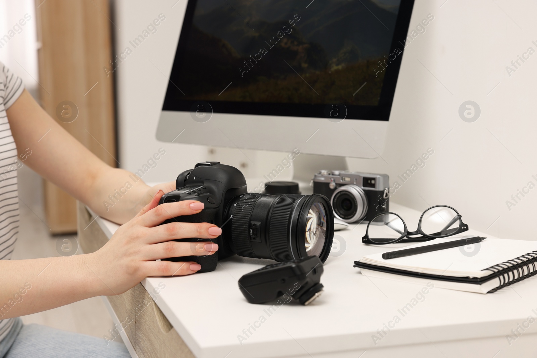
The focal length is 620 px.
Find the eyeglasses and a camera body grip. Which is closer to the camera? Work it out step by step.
Eyeglasses: pixel (426, 226), depth ~ 83.6 cm
Camera body grip: pixel (200, 260), depth ~ 70.7 cm
Depths: 70.7 < 83.6
Answer: camera body grip
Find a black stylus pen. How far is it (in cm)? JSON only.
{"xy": [432, 248], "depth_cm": 74.1}
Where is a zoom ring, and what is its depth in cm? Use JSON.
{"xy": [281, 227], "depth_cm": 69.2}
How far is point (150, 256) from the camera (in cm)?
68.8
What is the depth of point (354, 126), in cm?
93.0
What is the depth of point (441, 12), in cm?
104.3
